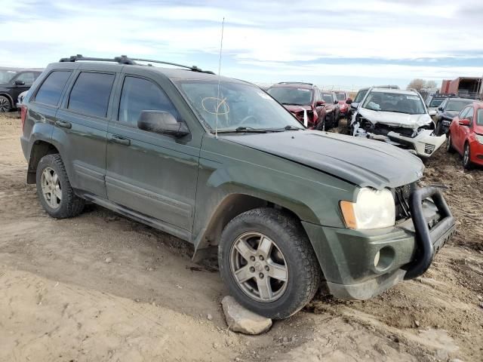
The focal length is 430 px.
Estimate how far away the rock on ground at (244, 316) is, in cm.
311.3
